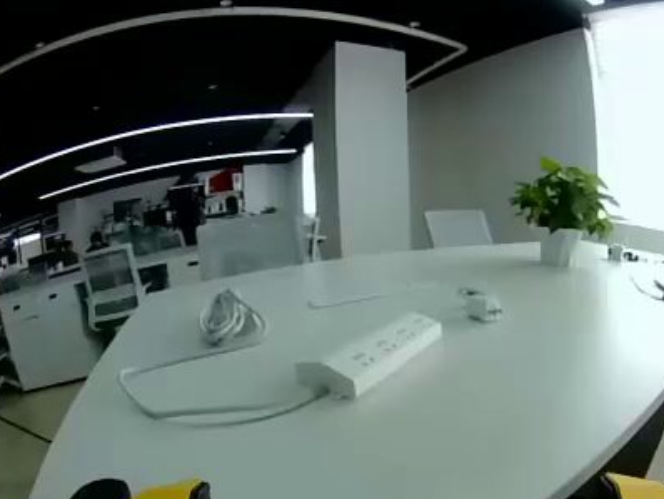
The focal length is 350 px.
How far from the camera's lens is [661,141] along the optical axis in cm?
151.8

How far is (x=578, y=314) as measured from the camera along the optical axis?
0.518 m

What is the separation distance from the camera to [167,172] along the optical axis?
5572mm

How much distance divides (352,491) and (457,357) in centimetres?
25.4

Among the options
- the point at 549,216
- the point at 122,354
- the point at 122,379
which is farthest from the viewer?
the point at 549,216

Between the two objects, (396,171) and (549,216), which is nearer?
(549,216)

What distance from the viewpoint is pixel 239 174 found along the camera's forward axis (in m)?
5.639

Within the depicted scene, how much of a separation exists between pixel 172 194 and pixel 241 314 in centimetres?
502.2

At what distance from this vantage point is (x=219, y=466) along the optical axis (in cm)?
25.0

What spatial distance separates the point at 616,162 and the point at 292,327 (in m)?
2.580

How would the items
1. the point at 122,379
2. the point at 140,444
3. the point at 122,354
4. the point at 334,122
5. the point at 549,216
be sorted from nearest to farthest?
the point at 140,444 → the point at 122,379 → the point at 122,354 → the point at 549,216 → the point at 334,122

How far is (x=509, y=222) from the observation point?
2872 millimetres

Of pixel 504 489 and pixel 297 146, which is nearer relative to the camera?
pixel 504 489

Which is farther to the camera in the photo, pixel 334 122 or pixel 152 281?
pixel 334 122

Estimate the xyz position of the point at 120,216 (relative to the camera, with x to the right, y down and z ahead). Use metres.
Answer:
(-3.351, -0.693, 4.871)

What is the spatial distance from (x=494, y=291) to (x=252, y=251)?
1.031 meters

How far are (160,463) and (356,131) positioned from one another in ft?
10.081

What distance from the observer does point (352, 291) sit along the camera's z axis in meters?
0.821

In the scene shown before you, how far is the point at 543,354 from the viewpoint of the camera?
38.3 centimetres

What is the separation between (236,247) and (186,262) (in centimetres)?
117.3

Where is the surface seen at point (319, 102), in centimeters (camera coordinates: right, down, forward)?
(-17.5, -148.0, 334.0)

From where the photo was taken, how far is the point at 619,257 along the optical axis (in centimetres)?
108.3

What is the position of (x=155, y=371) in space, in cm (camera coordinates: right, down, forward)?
(-27.4, 16.5, 46.5)
